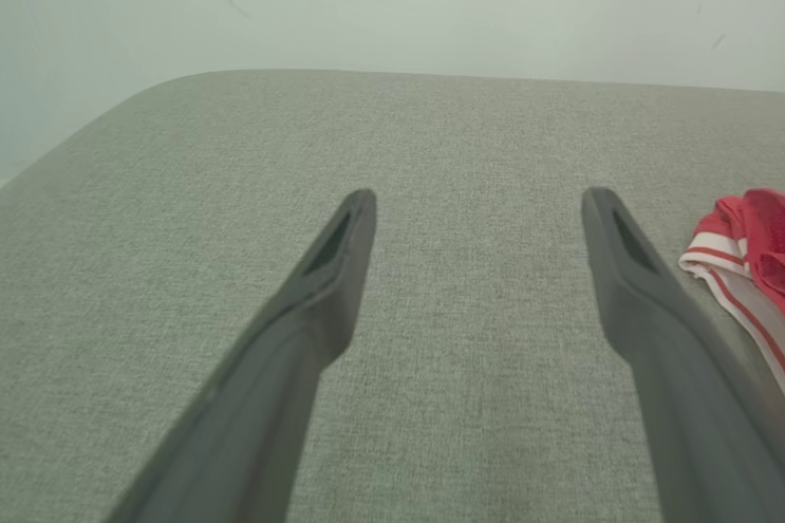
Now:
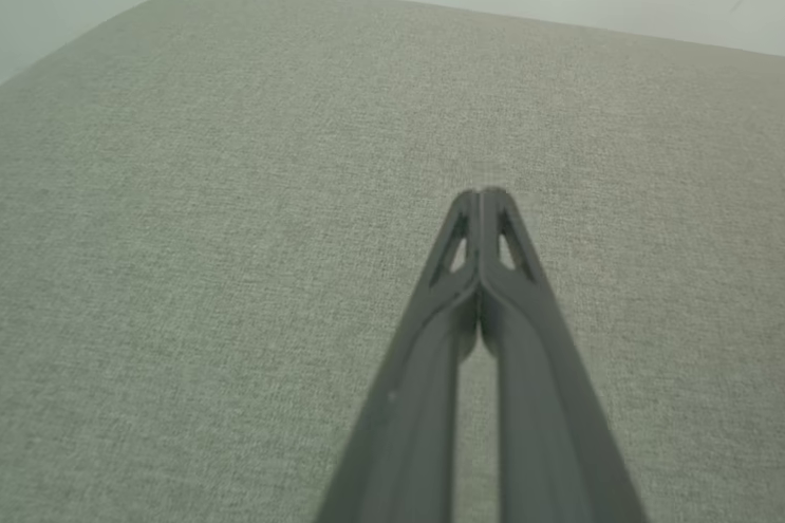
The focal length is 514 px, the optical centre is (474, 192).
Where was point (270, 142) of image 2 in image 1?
[249, 247]
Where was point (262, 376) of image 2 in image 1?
hidden
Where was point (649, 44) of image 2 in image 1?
[631, 97]
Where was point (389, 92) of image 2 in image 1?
[369, 179]
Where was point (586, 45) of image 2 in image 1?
[568, 105]
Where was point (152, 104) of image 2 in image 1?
[131, 214]
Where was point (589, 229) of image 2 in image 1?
[580, 316]
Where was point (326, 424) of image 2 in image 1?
out of view
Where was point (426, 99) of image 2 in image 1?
[407, 184]
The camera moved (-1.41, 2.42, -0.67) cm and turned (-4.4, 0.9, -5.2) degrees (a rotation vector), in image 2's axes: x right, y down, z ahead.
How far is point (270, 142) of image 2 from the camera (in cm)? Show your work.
In image 1: (249, 247)
Lens distortion: small
Corrected for the turn = (249, 247) rotated by (4.4, -0.9, 5.2) degrees = (238, 187)
Shift in y = 187 − 142 = 45 px
Pixels from centre = 187 − 192 = -5 px
Depth = (focal length × move down − pixels from centre × move ahead) / shift = (514 × 2.42 − (-5) × (-0.67)) / 45 = (1243.88 − 3.35) / 45 = 1240.53 / 45 = 27.6 cm
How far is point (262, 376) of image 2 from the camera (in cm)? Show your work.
In image 1: hidden, so can't triangulate
Depth by eye ≈ 17.8 cm
